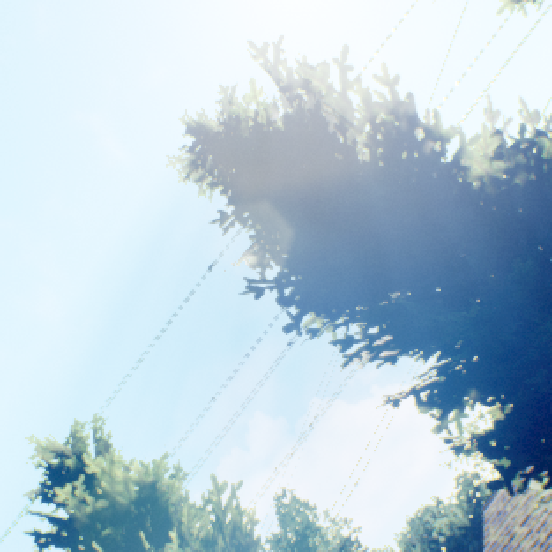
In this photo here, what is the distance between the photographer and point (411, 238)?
6.92m

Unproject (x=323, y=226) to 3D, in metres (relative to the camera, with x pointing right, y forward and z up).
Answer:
(0.53, 6.64, 0.55)

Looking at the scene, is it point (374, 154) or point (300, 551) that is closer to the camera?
point (374, 154)

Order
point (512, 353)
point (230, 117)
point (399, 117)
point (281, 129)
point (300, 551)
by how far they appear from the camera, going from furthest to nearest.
point (300, 551) > point (230, 117) > point (281, 129) > point (399, 117) > point (512, 353)

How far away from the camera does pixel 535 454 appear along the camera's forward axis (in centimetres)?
549

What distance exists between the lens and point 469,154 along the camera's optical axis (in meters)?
6.01

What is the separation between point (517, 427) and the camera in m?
5.53

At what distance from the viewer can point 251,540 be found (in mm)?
7174

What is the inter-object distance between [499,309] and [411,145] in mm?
2792

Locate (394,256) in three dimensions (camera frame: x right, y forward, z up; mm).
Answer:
(1499, 7421, 225)

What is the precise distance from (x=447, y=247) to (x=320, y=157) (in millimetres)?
1997

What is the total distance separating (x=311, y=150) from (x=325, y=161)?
57 centimetres

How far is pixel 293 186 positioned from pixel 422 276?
6.78 feet

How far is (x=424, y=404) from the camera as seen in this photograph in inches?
276

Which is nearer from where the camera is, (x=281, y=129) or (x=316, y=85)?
(x=316, y=85)

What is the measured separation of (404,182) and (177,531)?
210 inches

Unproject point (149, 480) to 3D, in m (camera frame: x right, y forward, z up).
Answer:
(-1.72, 7.32, -2.76)

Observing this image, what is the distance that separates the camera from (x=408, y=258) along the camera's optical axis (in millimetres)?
7180

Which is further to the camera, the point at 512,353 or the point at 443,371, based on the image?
the point at 443,371

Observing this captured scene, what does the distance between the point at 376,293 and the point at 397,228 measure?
825 millimetres

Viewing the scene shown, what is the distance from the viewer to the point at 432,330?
668 centimetres

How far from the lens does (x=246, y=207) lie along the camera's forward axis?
8.26m

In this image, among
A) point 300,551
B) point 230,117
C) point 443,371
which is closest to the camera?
point 443,371
